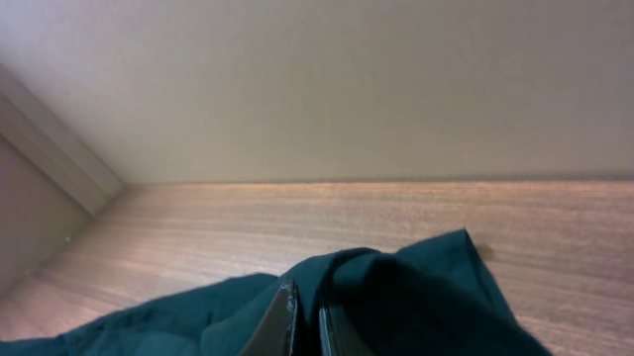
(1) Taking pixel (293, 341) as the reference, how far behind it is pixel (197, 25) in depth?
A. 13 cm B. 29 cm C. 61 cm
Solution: B. 29 cm
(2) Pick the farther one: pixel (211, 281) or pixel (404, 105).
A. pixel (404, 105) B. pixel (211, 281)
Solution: B. pixel (211, 281)
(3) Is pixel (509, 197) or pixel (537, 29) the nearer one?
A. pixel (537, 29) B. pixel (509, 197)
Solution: A. pixel (537, 29)
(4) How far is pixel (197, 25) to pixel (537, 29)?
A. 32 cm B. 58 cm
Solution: A. 32 cm
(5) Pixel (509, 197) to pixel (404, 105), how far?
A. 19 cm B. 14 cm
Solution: B. 14 cm
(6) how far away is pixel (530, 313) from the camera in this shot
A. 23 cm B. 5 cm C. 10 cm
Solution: A. 23 cm
